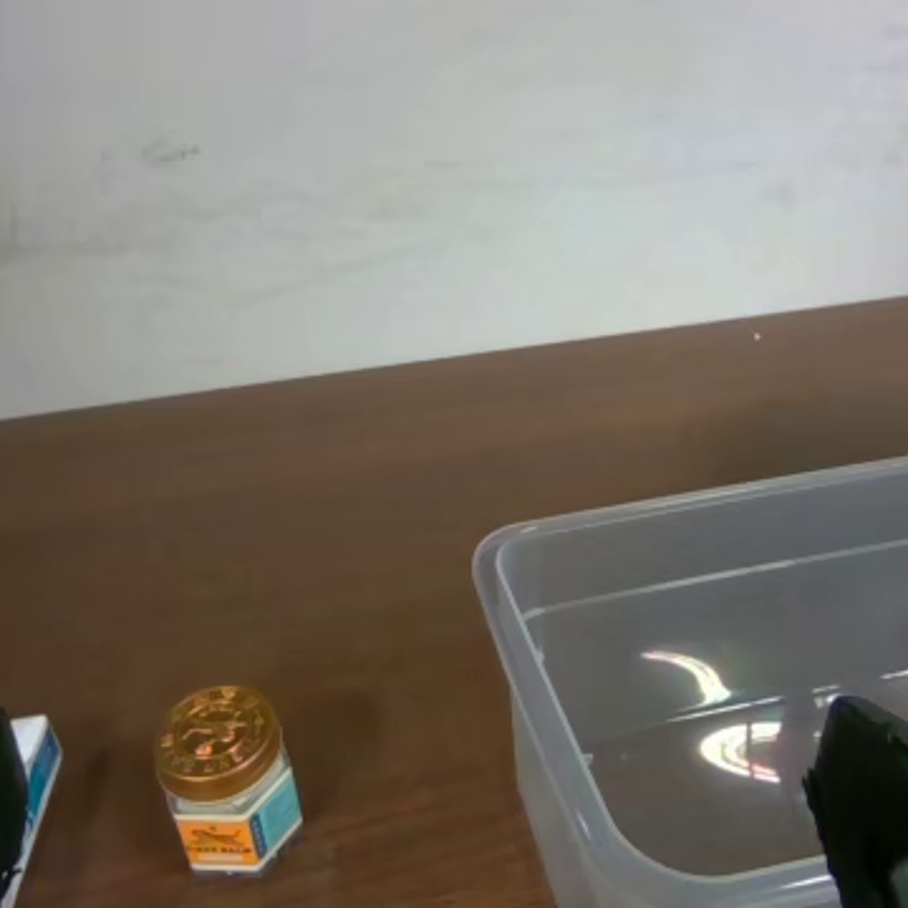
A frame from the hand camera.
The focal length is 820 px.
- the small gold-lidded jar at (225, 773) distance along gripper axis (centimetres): 11.0
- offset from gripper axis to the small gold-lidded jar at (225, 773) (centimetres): 6.1 to the left, 12.4 down
